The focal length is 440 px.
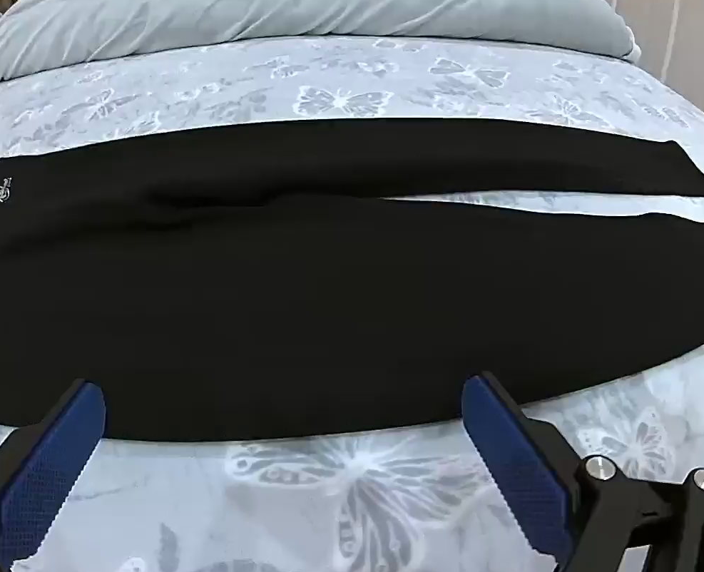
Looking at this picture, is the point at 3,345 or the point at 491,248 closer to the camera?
the point at 3,345

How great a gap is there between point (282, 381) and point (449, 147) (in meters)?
0.271

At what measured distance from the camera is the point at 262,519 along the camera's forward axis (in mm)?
192

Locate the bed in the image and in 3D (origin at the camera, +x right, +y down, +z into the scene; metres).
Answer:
[354,535], at (0.005, 0.122, 0.190)

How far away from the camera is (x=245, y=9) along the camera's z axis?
78.5cm

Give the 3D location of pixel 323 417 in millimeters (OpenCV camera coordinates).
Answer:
(-14, 71, 230)

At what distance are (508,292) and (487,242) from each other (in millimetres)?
51

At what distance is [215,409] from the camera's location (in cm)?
22.9

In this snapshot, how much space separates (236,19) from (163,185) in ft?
2.234

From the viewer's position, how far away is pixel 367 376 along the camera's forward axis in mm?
246

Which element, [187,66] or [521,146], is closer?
[521,146]

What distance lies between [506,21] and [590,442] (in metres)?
0.916

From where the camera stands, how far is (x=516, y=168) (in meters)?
0.397

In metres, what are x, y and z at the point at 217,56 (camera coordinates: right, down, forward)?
(-0.248, -0.443, 0.735)

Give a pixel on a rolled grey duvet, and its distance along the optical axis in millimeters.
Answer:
[284,8], 789 millimeters

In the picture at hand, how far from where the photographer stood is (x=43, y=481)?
0.068m

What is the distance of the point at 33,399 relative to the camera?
21.2 centimetres

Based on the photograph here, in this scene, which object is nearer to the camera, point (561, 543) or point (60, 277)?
point (561, 543)

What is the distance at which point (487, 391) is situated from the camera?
0.106m

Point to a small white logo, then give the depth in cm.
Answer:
(3, 195), 36.7 cm
